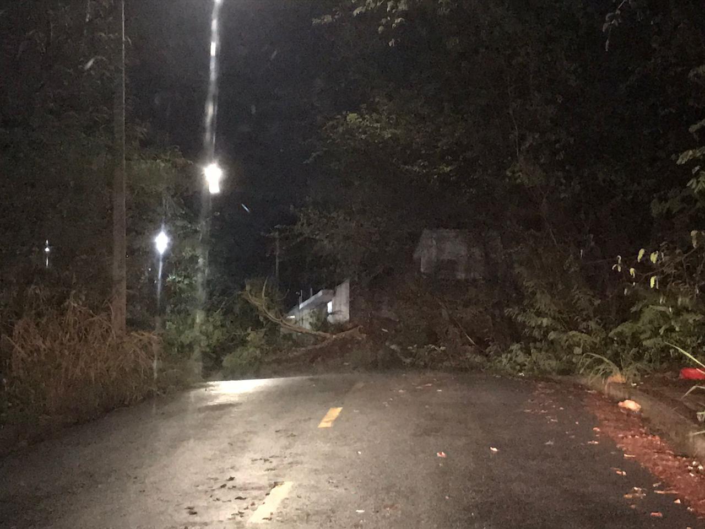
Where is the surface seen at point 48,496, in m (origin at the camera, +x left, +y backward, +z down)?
(2.49, -6.14, 1.90)

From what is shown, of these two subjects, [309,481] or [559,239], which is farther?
[559,239]

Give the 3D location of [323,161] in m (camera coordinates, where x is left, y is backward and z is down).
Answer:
(0.95, -24.12, -3.31)

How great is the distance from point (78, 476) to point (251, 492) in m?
1.80

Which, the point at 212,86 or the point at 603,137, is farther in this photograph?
the point at 212,86

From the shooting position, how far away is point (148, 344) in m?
12.9

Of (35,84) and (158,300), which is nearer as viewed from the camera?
(35,84)

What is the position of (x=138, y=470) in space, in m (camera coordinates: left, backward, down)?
(1.96, -6.86, 1.89)

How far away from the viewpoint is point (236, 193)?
34.1 m

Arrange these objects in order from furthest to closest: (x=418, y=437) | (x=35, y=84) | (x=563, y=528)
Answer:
(x=35, y=84) → (x=418, y=437) → (x=563, y=528)

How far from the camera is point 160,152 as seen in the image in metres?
16.5

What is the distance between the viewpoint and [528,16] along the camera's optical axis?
1427 cm

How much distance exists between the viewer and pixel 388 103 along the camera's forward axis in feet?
62.9

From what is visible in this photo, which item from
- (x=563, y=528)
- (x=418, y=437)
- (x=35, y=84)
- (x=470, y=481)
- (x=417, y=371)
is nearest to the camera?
(x=563, y=528)

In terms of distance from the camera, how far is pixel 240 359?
21.0m

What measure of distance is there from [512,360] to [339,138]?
9.19 m

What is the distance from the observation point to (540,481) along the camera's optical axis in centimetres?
625

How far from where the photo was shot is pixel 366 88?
20.3 meters

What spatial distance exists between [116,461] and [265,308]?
572 inches

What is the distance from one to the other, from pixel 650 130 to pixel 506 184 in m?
3.63

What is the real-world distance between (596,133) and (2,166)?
10784 millimetres

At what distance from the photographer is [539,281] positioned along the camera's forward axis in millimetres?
15531

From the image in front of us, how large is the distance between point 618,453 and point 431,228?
17.8m
